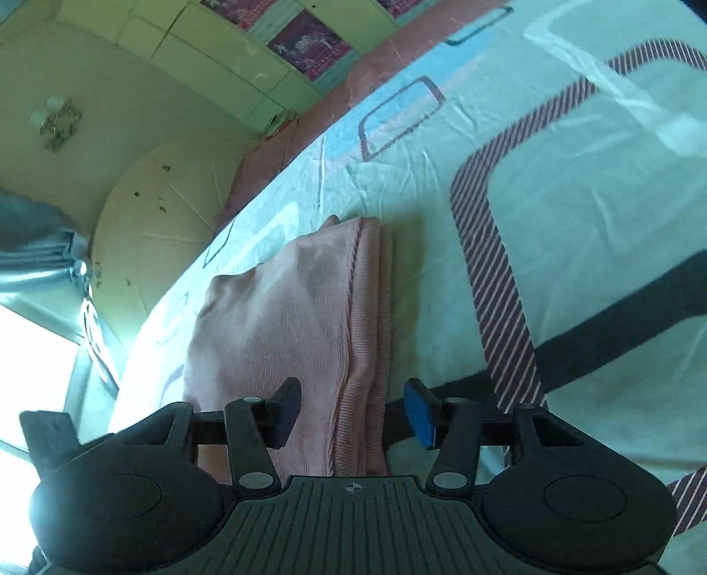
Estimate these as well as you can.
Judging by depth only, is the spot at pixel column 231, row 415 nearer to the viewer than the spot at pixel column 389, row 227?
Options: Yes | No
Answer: Yes
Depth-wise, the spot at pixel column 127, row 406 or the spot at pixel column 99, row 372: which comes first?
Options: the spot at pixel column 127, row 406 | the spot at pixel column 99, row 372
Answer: the spot at pixel column 127, row 406
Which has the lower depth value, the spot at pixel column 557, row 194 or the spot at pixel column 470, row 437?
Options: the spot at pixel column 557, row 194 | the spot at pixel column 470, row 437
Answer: the spot at pixel column 470, row 437
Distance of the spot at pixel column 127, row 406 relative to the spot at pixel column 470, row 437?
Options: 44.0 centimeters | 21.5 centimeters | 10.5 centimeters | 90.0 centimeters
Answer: 90.0 centimeters
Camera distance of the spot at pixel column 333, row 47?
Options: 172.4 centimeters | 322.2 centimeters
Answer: 172.4 centimeters
